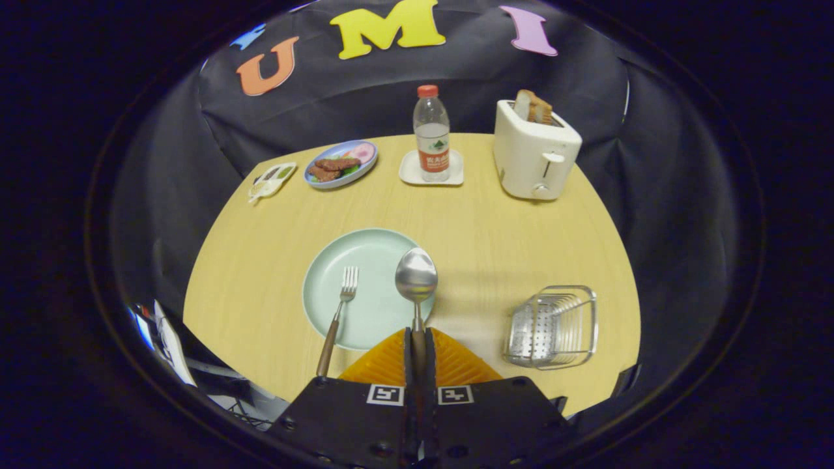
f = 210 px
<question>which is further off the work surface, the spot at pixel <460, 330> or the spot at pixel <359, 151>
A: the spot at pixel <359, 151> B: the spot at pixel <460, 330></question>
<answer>A</answer>
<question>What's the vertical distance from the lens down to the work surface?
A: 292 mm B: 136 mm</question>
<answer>A</answer>
